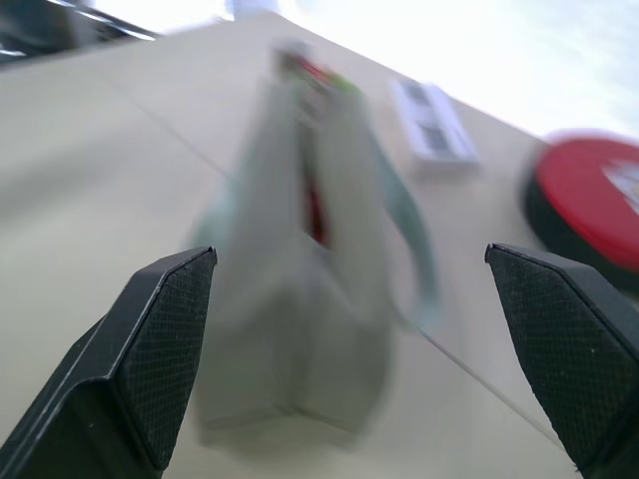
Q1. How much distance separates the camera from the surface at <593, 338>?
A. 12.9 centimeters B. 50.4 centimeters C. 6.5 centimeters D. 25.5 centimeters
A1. C

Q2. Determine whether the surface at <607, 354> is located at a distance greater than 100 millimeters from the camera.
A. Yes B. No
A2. B

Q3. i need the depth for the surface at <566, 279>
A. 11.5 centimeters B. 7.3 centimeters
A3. B

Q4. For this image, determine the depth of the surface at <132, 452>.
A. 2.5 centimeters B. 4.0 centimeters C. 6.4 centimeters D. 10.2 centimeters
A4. C

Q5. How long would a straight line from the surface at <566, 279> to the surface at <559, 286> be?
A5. 0.2 centimeters

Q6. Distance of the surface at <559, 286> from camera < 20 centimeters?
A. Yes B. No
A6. A

